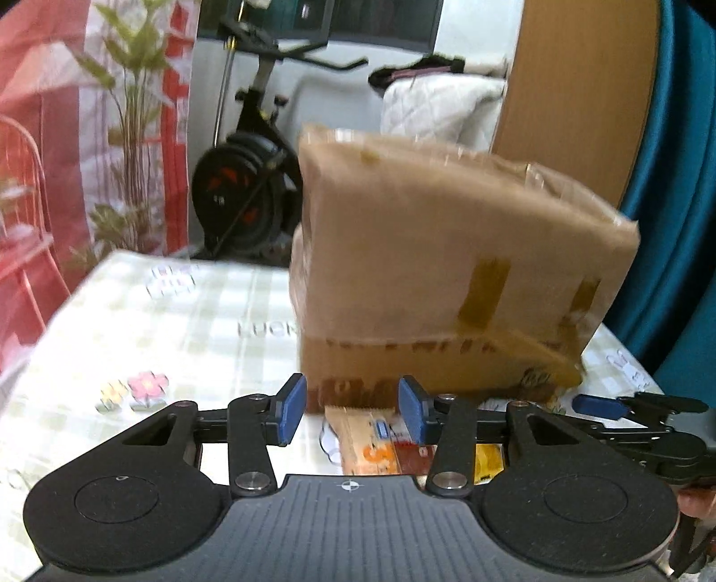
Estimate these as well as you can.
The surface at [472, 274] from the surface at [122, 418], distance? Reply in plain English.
Somewhere around 30.4 cm.
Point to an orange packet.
[369, 441]
